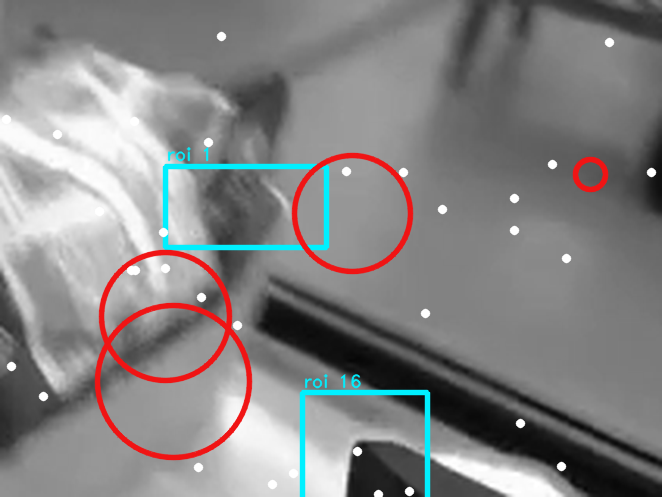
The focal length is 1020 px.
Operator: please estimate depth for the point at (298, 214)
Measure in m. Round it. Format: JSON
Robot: {"result_m": 2.3}
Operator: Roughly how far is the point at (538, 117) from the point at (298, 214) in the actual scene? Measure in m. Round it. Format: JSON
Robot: {"result_m": 1.0}
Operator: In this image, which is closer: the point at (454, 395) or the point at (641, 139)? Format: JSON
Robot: {"result": "point at (454, 395)"}
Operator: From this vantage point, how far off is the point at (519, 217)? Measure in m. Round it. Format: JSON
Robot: {"result_m": 2.5}
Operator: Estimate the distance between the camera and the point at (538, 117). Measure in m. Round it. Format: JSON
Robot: {"result_m": 3.0}
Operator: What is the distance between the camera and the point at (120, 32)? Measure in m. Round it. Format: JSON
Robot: {"result_m": 2.9}
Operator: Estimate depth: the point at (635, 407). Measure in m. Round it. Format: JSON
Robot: {"result_m": 2.0}
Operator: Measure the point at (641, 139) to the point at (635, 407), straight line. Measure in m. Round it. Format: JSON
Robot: {"result_m": 1.2}
